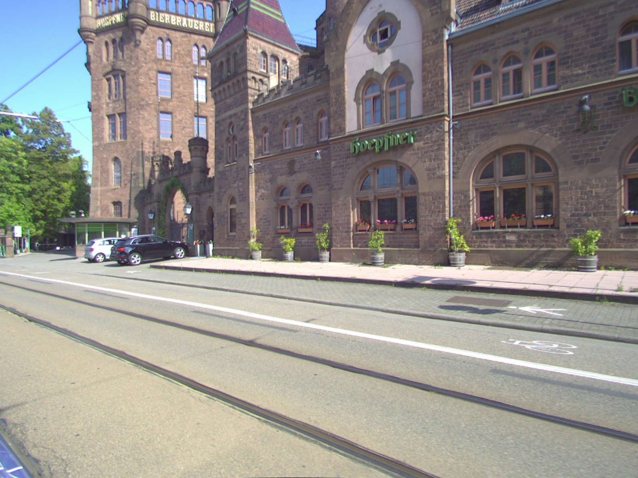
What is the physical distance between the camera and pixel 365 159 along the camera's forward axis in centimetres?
1618

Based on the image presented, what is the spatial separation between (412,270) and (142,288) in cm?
922

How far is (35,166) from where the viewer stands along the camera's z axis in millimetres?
55387

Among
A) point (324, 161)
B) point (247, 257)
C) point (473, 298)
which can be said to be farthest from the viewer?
point (247, 257)

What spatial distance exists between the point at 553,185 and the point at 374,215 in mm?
6156

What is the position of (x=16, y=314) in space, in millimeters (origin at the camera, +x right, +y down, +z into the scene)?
(-6502, 1566, 8210)

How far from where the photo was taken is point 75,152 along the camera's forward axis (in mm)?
61477

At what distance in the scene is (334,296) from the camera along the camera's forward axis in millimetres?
10772

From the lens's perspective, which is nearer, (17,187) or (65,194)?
(17,187)

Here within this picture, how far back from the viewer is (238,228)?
844 inches

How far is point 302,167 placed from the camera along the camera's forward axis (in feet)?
62.1

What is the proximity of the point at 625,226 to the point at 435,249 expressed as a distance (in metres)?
5.28

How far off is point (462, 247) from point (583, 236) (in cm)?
348

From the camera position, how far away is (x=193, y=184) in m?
25.4

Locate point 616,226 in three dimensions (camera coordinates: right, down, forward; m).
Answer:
(8.31, -0.34, 11.61)

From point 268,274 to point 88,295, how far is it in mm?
5899

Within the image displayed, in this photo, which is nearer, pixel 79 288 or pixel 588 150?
pixel 588 150

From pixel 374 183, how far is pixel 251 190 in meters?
7.41

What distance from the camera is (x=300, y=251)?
62.1ft

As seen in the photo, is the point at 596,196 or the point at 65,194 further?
the point at 65,194

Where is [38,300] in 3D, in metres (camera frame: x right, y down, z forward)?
(-7.44, 1.58, 10.16)

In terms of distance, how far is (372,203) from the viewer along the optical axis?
1893 centimetres

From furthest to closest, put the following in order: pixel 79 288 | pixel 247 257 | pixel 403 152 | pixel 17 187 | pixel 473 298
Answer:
1. pixel 17 187
2. pixel 247 257
3. pixel 403 152
4. pixel 79 288
5. pixel 473 298
